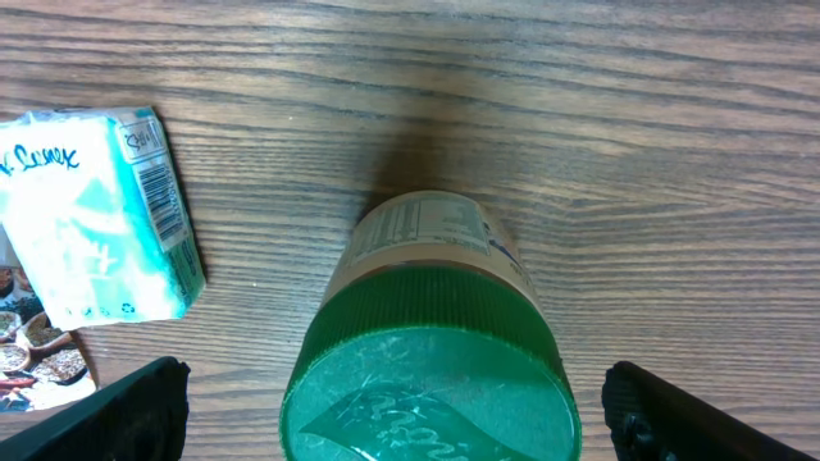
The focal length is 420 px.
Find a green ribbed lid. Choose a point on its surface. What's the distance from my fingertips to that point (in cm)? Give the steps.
Where the fingertips would meet: at (405, 381), depth ≈ 9.5 cm
Green ribbed lid: at (428, 379), depth ≈ 7.9 cm
Forward = object depth - fingertip depth = 7.9 - 9.5 = -1.6 cm
Right of the fingertips ≈ 0.4 cm
Down from the fingertips ≈ -0.6 cm
Distance = sqrt(forward^2 + right^2 + down^2) = sqrt((-1.6)^2 + 0.4^2 + (-0.6)^2) = 1.8 cm
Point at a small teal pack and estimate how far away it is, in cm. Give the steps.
Location: (92, 206)
Opposite edges: (65, 110), (121, 320)
Span in the image = sqrt((121 - 65)^2 + (320 - 110)^2) = 217 px
Actual span ≈ 7.4 cm
Distance from the camera = focal length * actual span / span in the image = 420 * 7.4 / 217 = 14.3 cm
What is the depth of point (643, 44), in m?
0.132
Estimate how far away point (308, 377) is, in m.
0.082
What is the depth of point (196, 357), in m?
0.191
